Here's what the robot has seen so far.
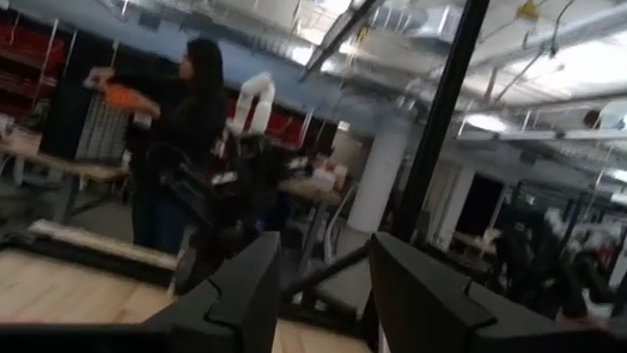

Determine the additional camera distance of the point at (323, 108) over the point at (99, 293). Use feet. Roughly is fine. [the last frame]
About 14 ft.
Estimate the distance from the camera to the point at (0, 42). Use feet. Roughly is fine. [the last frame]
13 ft from the camera.
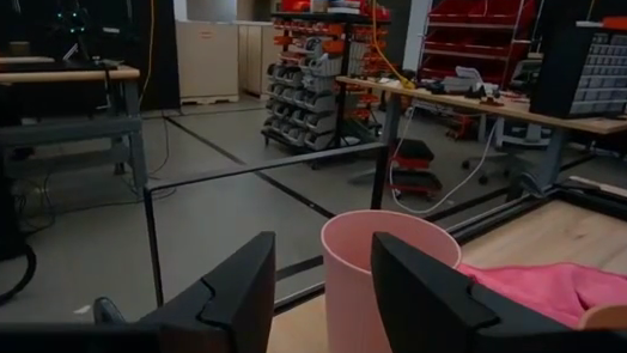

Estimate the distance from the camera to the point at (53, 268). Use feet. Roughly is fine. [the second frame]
Maybe 6 ft.
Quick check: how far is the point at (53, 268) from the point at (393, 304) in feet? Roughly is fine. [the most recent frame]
7 ft
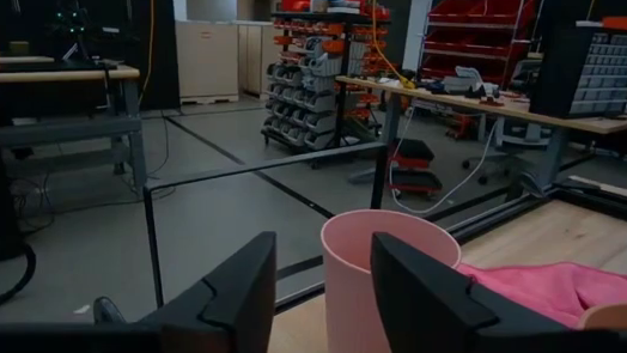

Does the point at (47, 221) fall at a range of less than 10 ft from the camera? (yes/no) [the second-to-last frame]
Yes
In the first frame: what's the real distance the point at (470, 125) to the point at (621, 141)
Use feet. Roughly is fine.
roughly 5 ft
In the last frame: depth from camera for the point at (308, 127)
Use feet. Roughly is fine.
I'd say 12 ft.
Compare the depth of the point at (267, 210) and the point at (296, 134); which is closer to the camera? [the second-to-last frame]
Looks like the point at (267, 210).
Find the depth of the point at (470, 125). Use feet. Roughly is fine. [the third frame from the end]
17 ft, roughly.
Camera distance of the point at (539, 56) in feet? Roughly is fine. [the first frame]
The depth is 12 ft.
